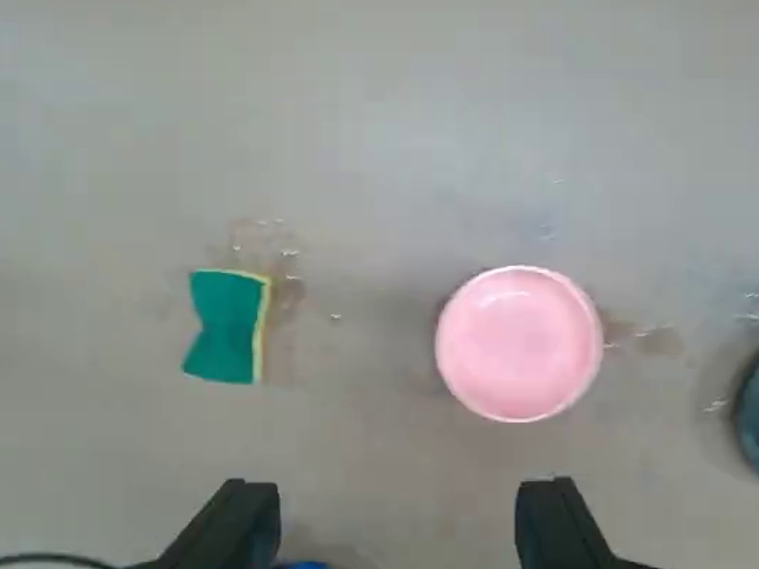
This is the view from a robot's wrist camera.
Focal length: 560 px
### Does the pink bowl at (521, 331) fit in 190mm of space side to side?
Yes

